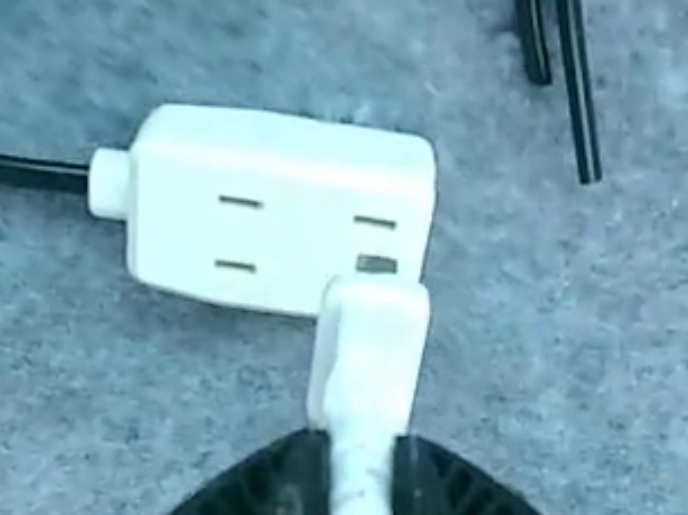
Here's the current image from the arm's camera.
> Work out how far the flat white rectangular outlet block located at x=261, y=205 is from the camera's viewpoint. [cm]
17 cm.
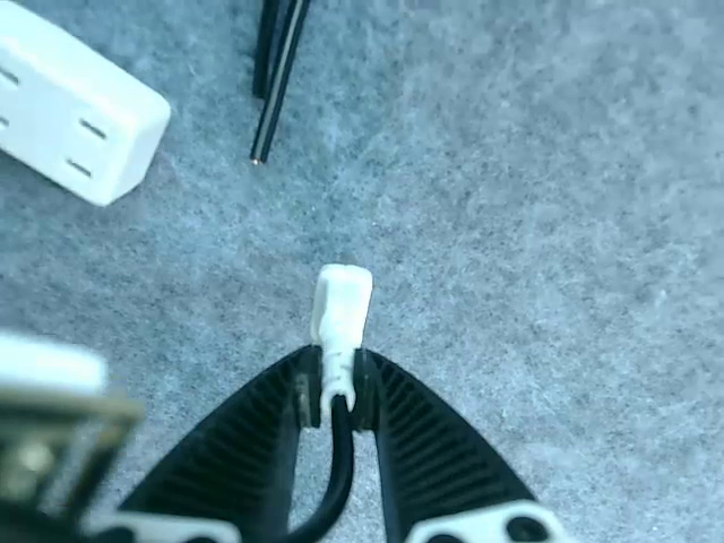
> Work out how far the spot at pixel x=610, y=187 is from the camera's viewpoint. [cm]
15 cm.
